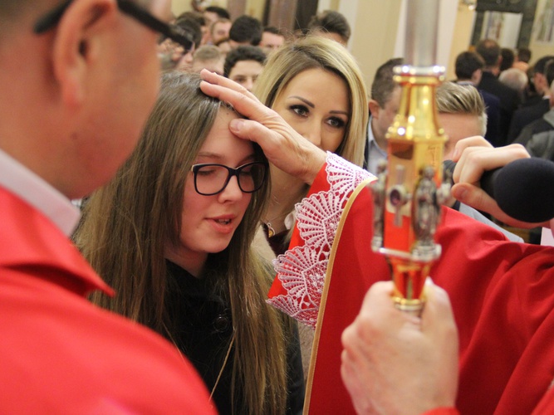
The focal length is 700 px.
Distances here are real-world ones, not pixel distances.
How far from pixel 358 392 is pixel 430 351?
15 centimetres

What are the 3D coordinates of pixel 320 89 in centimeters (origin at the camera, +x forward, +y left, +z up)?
(284, -17, 48)

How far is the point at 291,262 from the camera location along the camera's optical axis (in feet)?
5.92

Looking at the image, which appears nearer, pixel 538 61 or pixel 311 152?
pixel 311 152

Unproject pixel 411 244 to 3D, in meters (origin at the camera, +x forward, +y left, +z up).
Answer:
(0.92, -0.18, -0.05)

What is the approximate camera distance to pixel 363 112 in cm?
293

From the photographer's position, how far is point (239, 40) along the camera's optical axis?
6176 millimetres

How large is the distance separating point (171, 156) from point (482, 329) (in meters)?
0.90

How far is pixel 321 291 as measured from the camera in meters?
1.78

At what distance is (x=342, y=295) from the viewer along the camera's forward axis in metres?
1.65

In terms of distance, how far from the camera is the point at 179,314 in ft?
6.31

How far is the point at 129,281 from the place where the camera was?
6.11 ft

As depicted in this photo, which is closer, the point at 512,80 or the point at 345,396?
the point at 345,396

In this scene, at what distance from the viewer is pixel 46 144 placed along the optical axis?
0.80m

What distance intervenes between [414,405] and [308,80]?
79.2 inches

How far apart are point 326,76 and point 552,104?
12.6 ft

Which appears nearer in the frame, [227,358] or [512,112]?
[227,358]

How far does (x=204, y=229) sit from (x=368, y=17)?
247 inches

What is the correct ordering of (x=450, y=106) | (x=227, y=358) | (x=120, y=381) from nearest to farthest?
1. (x=120, y=381)
2. (x=227, y=358)
3. (x=450, y=106)

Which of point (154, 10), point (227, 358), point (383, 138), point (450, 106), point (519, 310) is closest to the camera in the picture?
point (154, 10)

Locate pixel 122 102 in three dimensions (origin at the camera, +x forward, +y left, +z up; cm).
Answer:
(83, 18, 12)

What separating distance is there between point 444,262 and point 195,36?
4217mm

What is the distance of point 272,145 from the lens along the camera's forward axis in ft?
6.02
